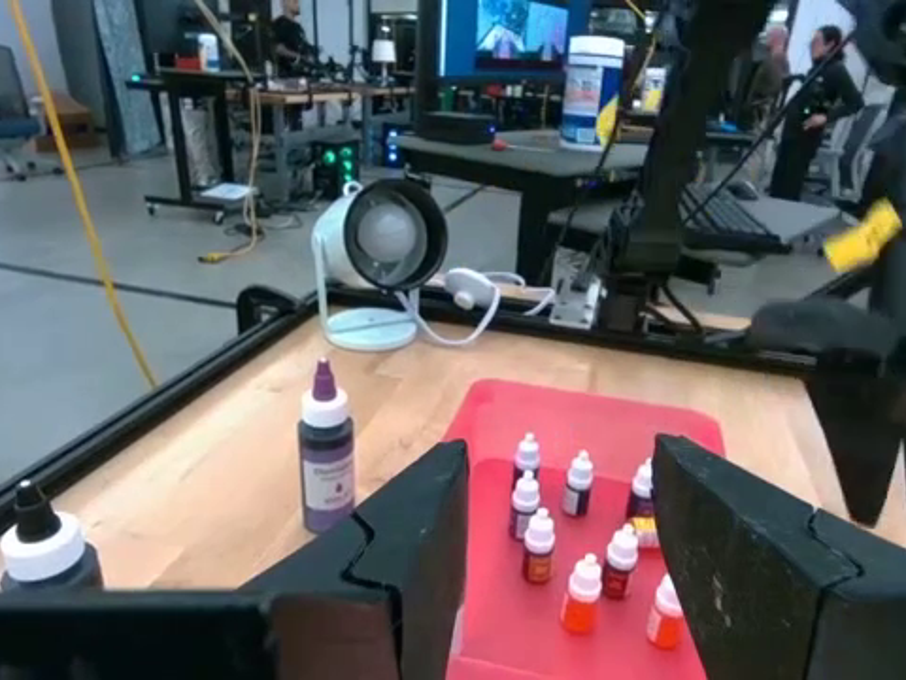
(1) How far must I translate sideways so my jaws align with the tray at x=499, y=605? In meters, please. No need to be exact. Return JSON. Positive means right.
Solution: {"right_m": -0.01}
